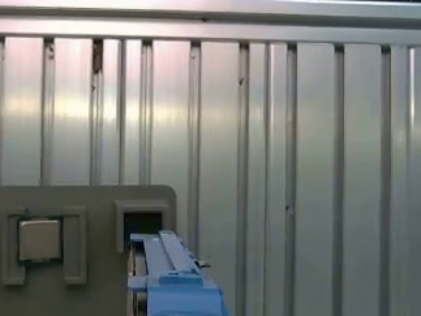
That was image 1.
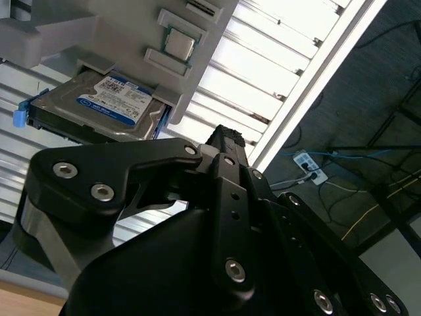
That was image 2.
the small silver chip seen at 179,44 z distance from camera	0.31 metres
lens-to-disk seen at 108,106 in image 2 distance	0.26 metres
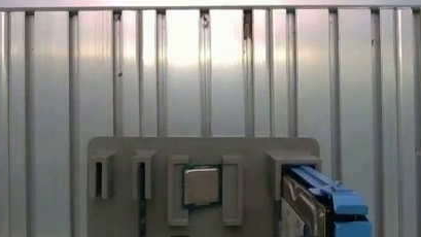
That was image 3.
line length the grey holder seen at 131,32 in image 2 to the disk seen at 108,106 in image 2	0.11 metres
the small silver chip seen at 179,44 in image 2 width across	0.03 metres
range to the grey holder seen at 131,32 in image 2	0.32 metres
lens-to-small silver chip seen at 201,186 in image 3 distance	0.35 metres
